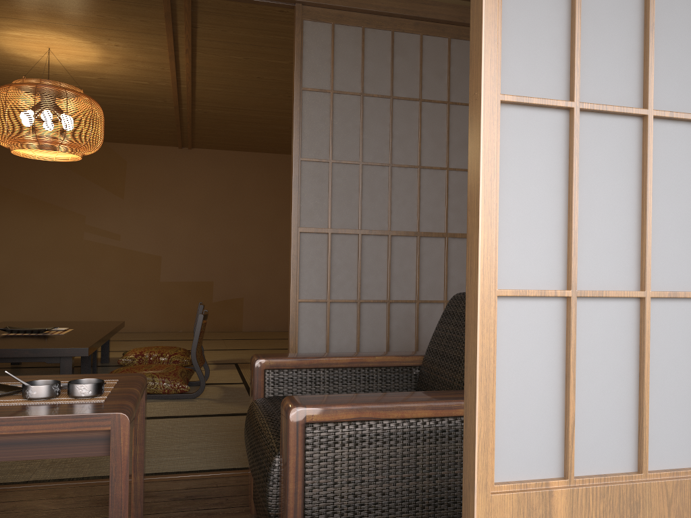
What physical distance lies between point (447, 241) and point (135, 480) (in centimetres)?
158

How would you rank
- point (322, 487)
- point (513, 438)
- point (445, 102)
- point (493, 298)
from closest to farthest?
point (493, 298) < point (322, 487) < point (445, 102) < point (513, 438)

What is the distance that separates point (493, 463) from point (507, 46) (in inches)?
117

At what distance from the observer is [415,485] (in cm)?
136

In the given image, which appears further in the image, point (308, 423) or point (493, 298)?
point (308, 423)

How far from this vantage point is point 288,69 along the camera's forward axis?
4941 mm

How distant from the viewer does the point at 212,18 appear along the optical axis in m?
3.97

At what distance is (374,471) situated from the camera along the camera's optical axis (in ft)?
4.39

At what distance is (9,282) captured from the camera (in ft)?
24.8

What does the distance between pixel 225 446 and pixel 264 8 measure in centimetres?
269

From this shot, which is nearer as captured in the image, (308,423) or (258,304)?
(308,423)

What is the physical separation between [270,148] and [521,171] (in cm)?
511

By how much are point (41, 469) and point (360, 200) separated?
171cm

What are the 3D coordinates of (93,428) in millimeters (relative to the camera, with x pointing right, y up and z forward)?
(-553, -346, 1314)

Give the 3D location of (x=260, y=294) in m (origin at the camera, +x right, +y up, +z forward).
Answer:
(-1.18, -0.33, 8.36)

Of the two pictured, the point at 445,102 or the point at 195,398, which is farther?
the point at 195,398

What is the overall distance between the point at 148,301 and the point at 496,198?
768cm

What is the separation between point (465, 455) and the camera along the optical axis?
0.89 metres

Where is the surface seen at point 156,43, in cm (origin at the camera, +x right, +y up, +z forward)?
(-140, 168, 442)

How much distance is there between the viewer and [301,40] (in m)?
2.49

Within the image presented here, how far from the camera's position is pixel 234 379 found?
458 centimetres

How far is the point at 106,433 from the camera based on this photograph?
1.34 metres

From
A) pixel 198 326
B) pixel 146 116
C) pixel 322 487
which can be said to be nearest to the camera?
pixel 322 487
